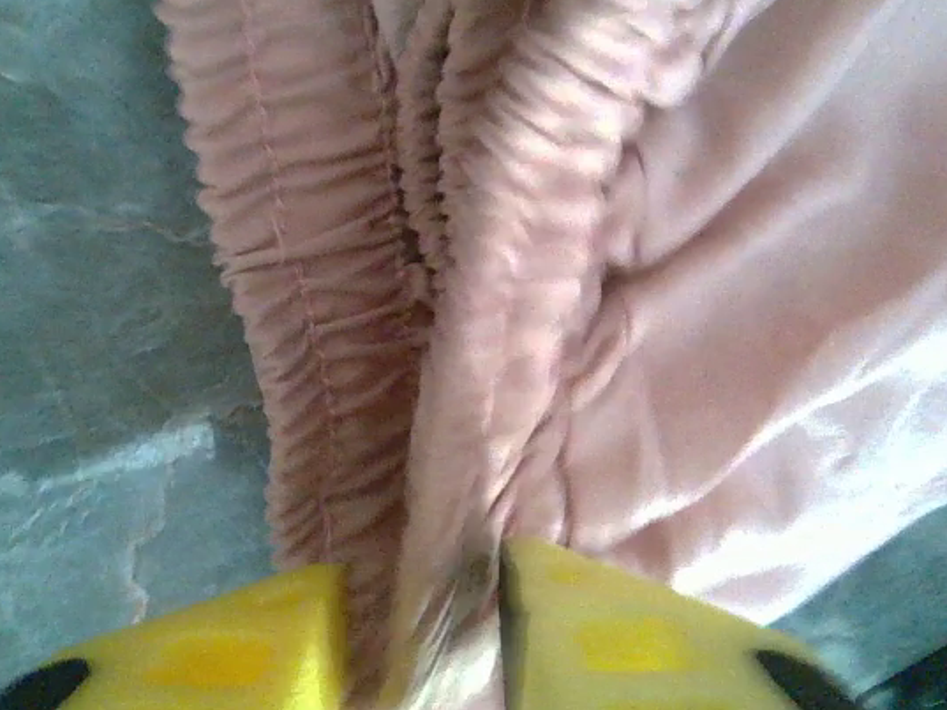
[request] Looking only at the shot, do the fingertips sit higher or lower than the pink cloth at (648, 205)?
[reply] lower
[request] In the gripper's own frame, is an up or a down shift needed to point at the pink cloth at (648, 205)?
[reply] up
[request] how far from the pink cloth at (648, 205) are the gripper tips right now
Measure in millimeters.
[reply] roughly 78 mm
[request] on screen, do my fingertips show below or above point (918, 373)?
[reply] below
